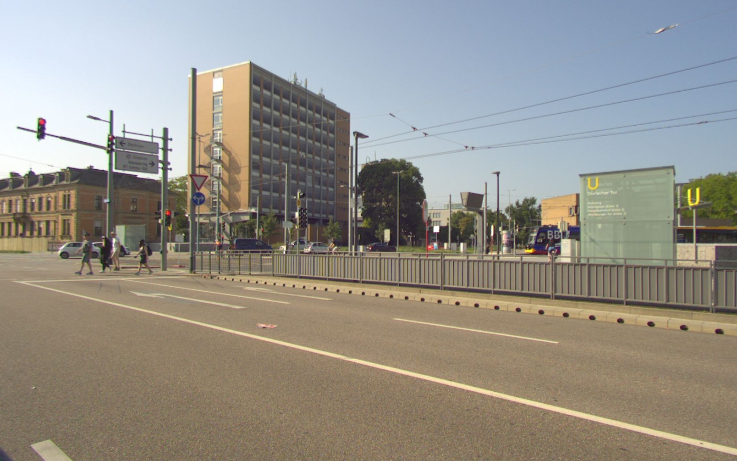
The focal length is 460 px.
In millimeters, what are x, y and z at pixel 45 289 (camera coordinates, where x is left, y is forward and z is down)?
(9279, 12901, 1641)

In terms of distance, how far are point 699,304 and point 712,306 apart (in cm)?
20

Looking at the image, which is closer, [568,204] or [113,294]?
[113,294]

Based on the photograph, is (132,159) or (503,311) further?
(132,159)

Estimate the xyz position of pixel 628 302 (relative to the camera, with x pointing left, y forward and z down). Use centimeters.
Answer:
(-543, 971, 147)

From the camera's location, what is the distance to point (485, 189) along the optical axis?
4555 centimetres

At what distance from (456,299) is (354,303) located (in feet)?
8.47

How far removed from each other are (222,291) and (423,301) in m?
5.86

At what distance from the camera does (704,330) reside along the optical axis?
8.12 metres

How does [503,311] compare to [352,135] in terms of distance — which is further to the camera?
[352,135]

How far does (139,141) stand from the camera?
2165 cm

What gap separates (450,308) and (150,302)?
6.92 m

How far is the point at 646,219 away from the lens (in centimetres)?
1879

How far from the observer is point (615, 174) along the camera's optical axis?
63.7ft

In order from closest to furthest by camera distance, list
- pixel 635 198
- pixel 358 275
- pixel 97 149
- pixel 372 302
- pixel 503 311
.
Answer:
pixel 503 311, pixel 372 302, pixel 358 275, pixel 635 198, pixel 97 149

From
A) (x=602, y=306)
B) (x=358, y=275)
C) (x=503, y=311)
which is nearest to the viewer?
(x=602, y=306)

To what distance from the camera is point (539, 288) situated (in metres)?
10.5

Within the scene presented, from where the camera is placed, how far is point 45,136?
1879cm

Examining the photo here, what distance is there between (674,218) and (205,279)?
1885 cm

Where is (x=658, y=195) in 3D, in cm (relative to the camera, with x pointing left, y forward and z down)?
(-1157, 1857, -135)

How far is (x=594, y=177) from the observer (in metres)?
19.9

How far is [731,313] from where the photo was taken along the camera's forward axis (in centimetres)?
839

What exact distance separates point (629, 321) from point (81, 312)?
34.6ft
